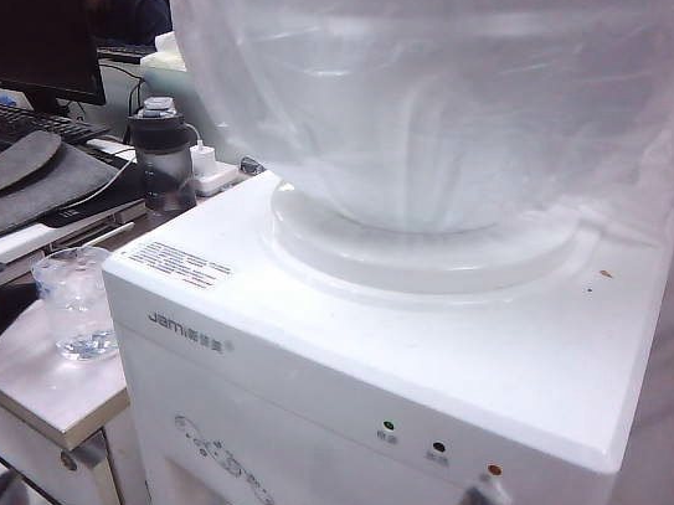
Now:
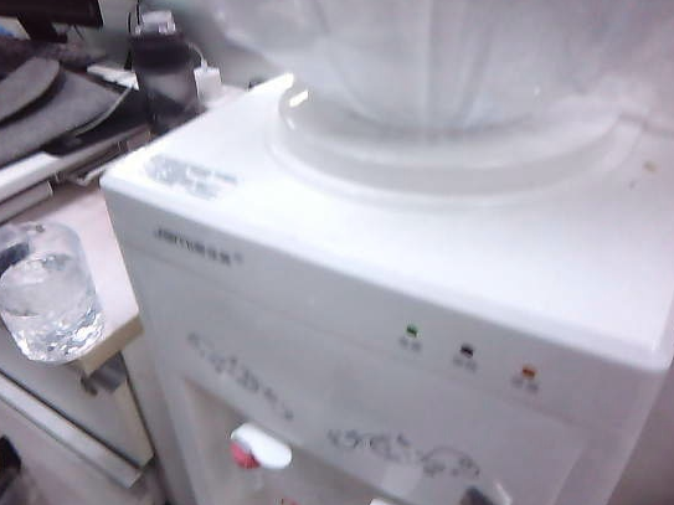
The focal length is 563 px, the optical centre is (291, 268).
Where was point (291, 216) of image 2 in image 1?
[278, 308]
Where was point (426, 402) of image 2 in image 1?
[402, 494]
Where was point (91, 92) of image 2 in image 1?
[90, 165]
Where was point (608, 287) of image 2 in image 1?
[568, 391]
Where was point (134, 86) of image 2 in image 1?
[133, 160]
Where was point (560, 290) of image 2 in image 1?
[524, 393]
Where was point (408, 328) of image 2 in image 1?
[386, 423]
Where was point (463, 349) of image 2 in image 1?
[436, 444]
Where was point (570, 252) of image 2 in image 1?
[534, 355]
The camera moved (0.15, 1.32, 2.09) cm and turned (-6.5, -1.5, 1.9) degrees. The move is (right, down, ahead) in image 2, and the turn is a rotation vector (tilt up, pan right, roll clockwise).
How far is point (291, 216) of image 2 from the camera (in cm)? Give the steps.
In image 1: (278, 308)
Lens distortion: small
With the camera's turn undone = (278, 308) rotated by (6.5, 1.5, -1.9) degrees = (293, 244)
Disparity in y = 244 - 216 = 28 px
Pixels from centre = 244 - 268 = -24 px
Depth = (focal length × move down - pixels from centre × move ahead) / disparity = (563 × 1.32 - (-24) × 2.09) / 28 = (743.16 - (-50.16)) / 28 = 793.32 / 28 = 28.3 cm
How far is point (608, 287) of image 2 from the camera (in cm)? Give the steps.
In image 1: (568, 391)
Lens distortion: small
With the camera's turn undone = (568, 391) rotated by (6.5, 1.5, -1.9) degrees = (584, 317)
Disparity in y = 317 - 287 = 30 px
Pixels from centre = 317 - 268 = 49 px
Depth = (focal length × move down - pixels from centre × move ahead) / disparity = (563 × 1.32 - 49 × 2.09) / 30 = (743.16 - 102.41) / 30 = 640.75 / 30 = 21.4 cm
